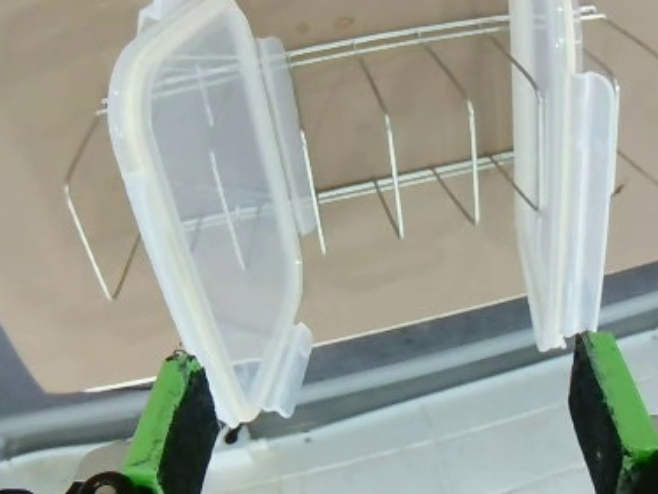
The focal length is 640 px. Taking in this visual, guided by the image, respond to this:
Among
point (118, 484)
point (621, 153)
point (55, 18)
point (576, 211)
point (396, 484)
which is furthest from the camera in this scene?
point (396, 484)

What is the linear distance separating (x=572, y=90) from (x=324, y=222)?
0.219m

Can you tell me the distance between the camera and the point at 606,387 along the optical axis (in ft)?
0.346

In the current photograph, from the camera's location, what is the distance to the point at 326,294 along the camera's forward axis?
0.435m

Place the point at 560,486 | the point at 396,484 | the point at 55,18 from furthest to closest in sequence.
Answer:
the point at 396,484 > the point at 560,486 > the point at 55,18

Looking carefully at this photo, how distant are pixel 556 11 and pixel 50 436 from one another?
1.920 meters

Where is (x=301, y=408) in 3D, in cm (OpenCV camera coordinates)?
(-8.2, 44.9, 174.0)

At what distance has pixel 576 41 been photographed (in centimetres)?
21.1

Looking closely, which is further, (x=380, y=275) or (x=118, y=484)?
(x=380, y=275)

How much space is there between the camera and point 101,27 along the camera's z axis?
337mm

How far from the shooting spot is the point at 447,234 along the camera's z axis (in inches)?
16.46

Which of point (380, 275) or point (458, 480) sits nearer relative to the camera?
point (380, 275)

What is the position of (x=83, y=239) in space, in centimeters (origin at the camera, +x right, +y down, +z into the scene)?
(-15.9, -0.3, 39.3)

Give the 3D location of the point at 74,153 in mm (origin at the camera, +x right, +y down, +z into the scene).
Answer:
(-159, -56, 374)

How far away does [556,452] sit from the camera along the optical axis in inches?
57.23

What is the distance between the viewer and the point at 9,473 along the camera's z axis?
1.724 metres

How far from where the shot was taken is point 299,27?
0.346 m

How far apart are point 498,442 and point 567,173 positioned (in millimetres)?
1437

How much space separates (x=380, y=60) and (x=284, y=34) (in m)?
0.058

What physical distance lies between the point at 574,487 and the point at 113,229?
1.314 m

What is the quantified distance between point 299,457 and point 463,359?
52.4 centimetres

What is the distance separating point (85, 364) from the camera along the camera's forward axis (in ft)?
1.489

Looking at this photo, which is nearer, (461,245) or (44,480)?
(461,245)
